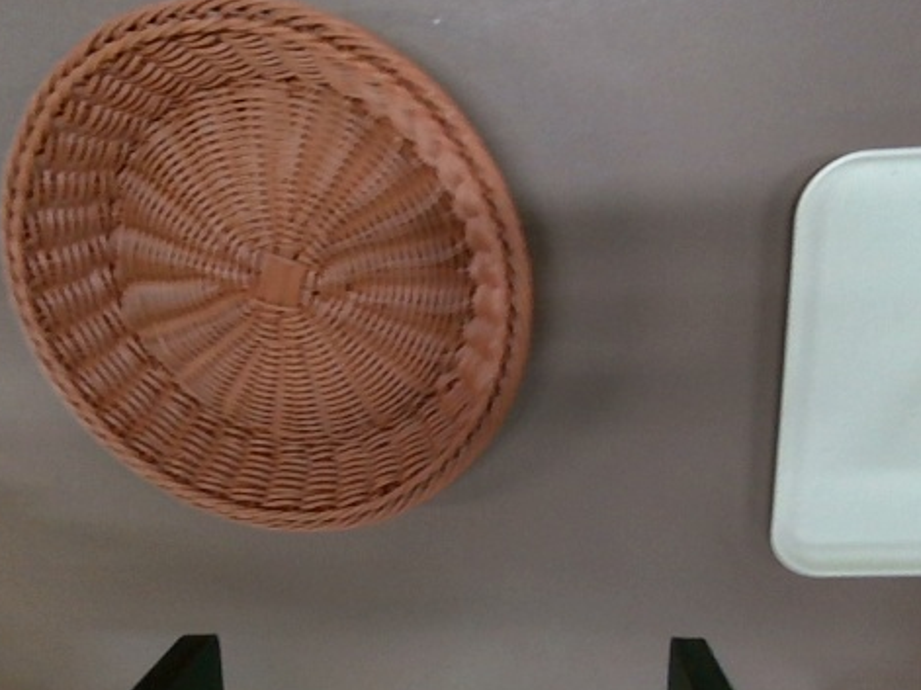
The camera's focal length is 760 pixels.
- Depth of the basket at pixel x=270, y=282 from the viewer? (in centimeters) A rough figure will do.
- 45 centimeters.
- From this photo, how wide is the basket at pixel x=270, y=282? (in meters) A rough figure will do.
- 0.29 meters.
